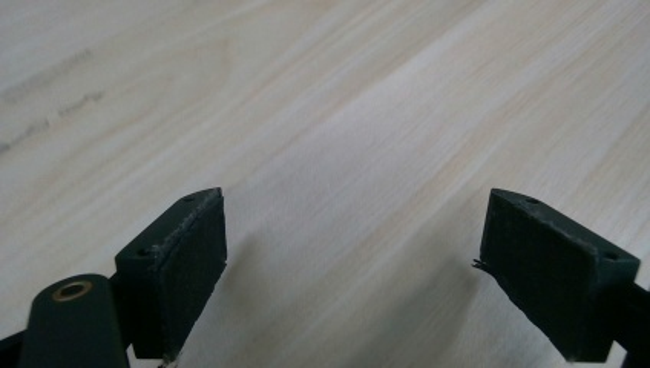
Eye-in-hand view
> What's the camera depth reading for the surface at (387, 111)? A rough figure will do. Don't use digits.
One hundred thirty-seven millimetres.
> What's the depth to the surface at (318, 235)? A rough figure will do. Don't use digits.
One hundred fifteen millimetres.
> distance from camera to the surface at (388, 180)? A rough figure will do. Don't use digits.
One hundred twenty-four millimetres.
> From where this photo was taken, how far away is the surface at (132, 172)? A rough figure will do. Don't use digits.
One hundred twenty-six millimetres.
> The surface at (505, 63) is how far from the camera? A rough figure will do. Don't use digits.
One hundred forty-eight millimetres.
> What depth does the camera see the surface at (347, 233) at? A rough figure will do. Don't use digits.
One hundred fifteen millimetres.
